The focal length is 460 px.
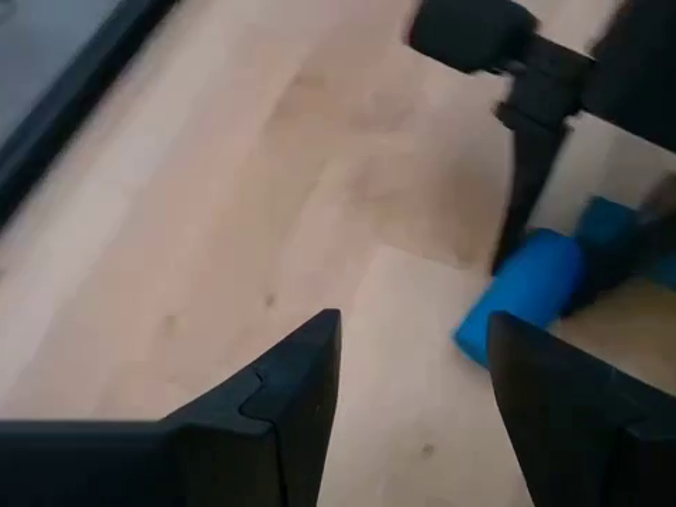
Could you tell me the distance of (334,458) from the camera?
195 mm

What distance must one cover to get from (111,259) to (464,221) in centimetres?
18.9

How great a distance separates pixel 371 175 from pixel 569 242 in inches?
4.24

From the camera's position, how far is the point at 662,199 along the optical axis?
16.7 centimetres

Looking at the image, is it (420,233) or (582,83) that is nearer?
(582,83)

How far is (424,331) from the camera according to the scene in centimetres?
20.9

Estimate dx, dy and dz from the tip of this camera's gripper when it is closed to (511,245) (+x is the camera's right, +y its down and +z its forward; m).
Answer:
(0.059, -0.024, 0.089)

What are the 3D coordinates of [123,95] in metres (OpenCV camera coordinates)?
(-0.138, -0.102, 0.305)

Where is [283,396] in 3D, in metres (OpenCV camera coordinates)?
(-0.008, 0.021, 0.066)

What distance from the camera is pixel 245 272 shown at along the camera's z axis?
238 mm

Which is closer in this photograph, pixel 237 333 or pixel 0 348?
pixel 237 333

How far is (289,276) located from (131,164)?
0.415 ft

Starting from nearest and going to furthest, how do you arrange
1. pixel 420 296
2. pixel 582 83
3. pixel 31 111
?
pixel 582 83 → pixel 420 296 → pixel 31 111

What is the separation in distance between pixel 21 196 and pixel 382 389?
23.8cm

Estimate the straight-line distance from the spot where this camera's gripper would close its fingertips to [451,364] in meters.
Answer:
0.103

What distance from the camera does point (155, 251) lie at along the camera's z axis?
253mm

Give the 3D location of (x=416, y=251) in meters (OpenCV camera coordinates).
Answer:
(0.039, -0.001, 0.226)

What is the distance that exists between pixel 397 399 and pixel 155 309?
0.130 meters

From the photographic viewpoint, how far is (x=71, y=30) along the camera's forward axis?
1696 mm

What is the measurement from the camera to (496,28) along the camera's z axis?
0.158m

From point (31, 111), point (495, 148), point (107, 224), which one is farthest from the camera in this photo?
point (31, 111)

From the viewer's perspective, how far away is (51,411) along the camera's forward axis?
8.94 inches

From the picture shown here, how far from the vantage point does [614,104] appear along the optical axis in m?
0.147

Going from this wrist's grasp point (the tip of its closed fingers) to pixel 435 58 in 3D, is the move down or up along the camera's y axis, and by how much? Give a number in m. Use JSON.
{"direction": "up", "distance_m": 0.094}

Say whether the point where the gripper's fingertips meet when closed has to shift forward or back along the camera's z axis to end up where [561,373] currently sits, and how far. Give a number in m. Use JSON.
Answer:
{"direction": "back", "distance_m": 0.038}

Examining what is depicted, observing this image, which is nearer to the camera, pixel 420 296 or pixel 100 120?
pixel 420 296

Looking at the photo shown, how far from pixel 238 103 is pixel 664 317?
0.256m
